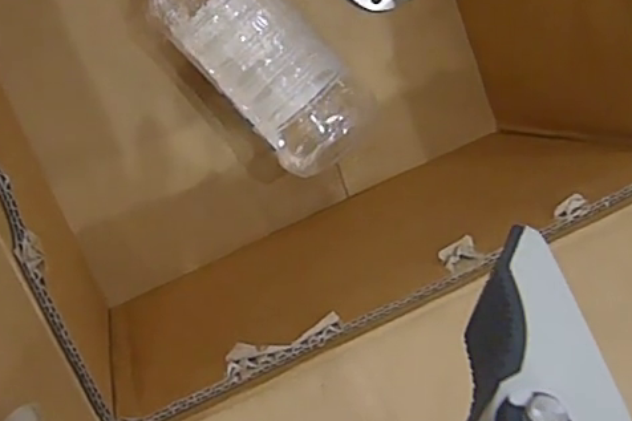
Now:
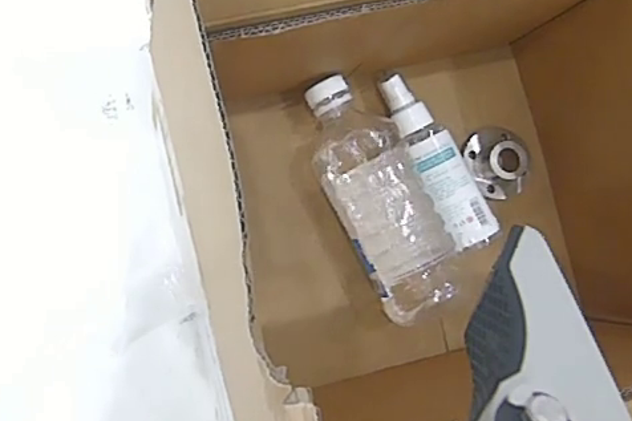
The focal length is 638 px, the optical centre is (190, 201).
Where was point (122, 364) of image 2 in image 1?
out of view
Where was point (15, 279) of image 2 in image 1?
out of view
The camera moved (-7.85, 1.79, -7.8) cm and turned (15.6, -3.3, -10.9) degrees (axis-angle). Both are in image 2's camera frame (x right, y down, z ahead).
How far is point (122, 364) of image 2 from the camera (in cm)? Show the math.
Same point in image 1: out of view, so can't triangulate
Estimated depth ≈ 46.7 cm
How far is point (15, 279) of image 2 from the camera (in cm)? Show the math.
Same point in image 1: out of view, so can't triangulate
Estimated depth ≈ 46.6 cm
